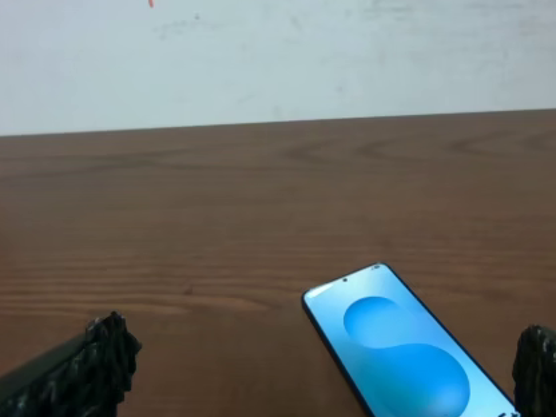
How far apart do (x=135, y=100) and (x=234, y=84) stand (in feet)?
0.467

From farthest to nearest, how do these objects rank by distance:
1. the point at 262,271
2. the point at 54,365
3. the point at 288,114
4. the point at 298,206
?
the point at 288,114 > the point at 298,206 > the point at 262,271 > the point at 54,365

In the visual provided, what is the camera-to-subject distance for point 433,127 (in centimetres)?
55.6

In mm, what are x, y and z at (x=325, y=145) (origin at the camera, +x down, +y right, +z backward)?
(-81, 61, -546)

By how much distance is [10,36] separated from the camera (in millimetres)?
593

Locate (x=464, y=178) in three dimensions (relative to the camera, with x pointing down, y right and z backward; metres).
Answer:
(-0.032, 0.201, -0.449)

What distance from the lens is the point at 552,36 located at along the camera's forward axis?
1.698 ft

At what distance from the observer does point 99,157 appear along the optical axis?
0.581m

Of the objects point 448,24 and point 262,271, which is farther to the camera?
point 448,24

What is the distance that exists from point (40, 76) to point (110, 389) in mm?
630

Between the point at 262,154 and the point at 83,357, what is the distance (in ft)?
1.517

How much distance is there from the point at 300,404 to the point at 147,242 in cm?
22.1

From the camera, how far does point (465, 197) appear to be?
418mm

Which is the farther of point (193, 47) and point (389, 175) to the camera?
point (193, 47)

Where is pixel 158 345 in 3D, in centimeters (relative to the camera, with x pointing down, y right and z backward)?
(9.5, -8.2, -31.4)

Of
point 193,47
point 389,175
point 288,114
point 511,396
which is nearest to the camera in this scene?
point 511,396

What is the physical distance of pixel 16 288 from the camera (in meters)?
0.385

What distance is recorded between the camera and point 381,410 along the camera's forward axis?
243mm

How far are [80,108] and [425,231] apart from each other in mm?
510

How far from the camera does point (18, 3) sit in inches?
22.36

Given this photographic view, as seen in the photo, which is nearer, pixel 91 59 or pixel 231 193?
pixel 231 193

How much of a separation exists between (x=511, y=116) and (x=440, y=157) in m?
0.161

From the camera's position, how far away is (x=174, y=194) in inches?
19.04
